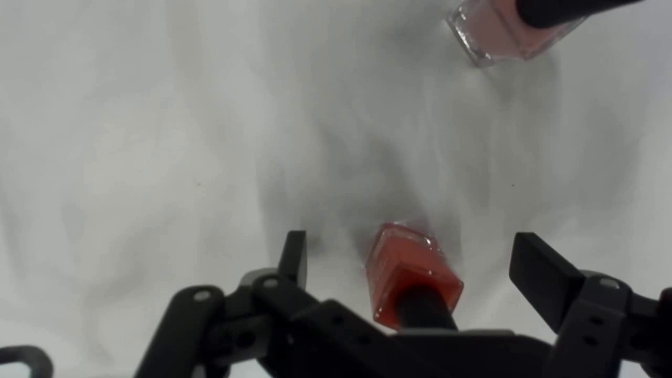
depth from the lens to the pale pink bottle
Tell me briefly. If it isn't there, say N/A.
Looks like 12.2 centimetres.
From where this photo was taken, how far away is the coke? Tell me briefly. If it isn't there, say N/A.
N/A
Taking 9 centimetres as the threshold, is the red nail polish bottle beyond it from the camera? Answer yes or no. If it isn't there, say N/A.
Yes.
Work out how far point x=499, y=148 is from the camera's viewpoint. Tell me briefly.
17.2 centimetres or so.
